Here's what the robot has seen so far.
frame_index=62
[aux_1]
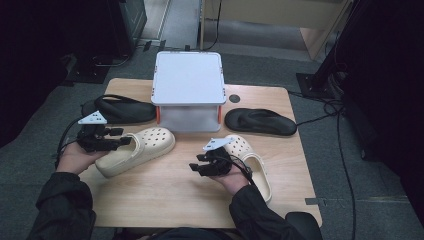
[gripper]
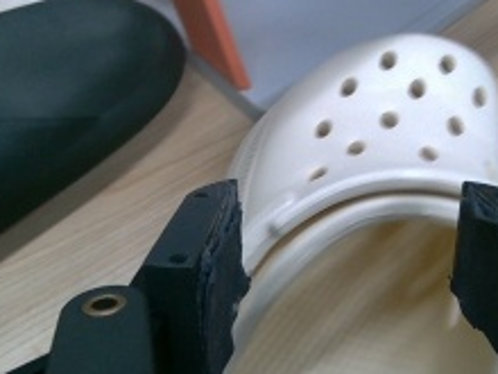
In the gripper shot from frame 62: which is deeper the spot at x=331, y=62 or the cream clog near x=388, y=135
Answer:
the spot at x=331, y=62
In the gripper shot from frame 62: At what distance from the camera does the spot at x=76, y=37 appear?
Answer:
23.6 cm
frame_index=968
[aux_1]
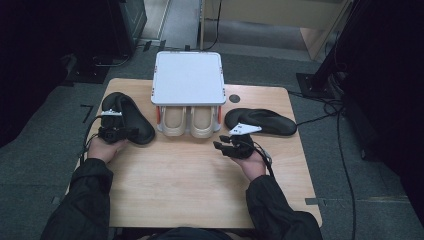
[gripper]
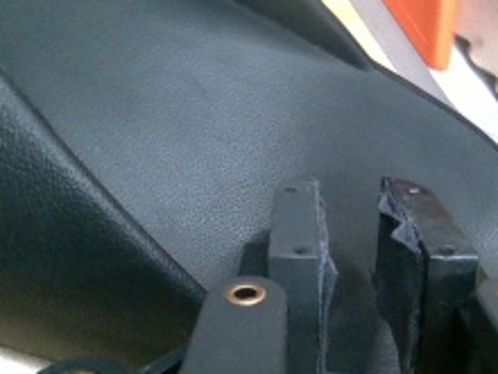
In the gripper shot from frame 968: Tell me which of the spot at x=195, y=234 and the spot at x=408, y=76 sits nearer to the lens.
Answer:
the spot at x=195, y=234
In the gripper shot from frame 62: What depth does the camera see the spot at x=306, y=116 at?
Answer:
18.1 cm
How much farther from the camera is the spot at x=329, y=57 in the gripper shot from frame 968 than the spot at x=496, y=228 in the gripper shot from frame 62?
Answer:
7.0 cm
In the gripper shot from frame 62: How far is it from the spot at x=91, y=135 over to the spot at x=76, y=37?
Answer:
5.1 cm
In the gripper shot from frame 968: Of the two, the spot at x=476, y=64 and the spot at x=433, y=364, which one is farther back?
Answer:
the spot at x=476, y=64
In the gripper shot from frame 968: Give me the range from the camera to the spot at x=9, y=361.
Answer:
10.9 cm
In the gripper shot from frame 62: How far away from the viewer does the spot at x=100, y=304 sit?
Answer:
7.4 cm
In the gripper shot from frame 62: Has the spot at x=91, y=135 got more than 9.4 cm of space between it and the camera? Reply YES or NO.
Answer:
YES
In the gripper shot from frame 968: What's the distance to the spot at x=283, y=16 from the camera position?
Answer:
15.2 cm
